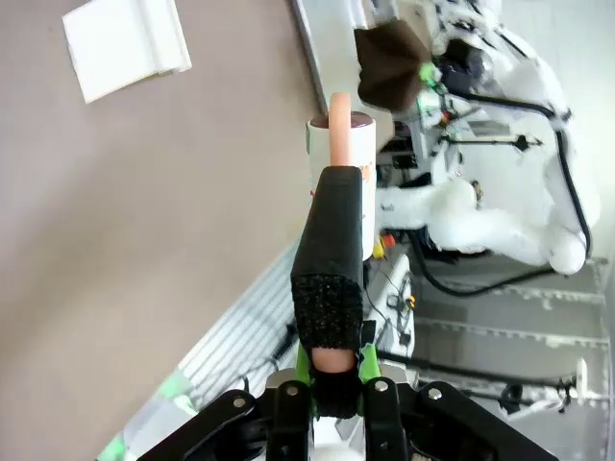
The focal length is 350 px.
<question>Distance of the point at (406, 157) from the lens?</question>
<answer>207.3cm</answer>
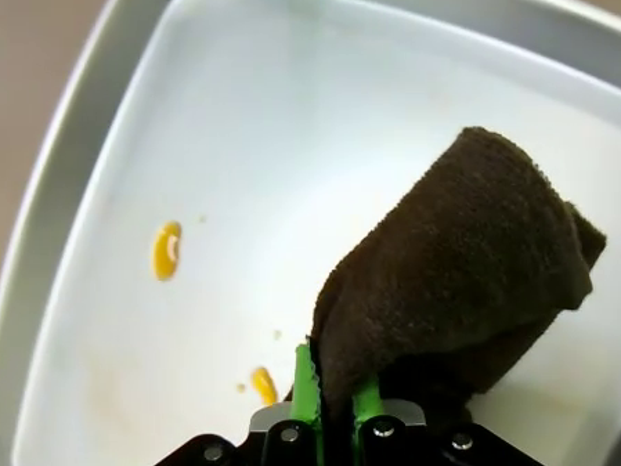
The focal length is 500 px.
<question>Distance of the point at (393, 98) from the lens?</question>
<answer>20.0cm</answer>
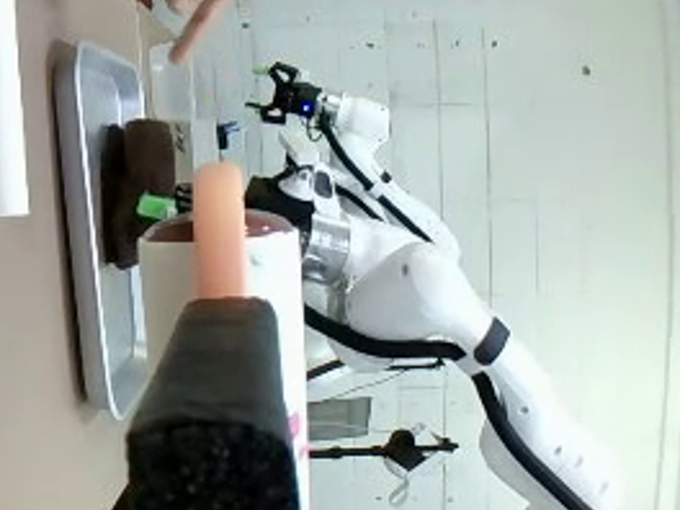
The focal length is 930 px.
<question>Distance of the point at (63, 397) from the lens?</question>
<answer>76.9cm</answer>
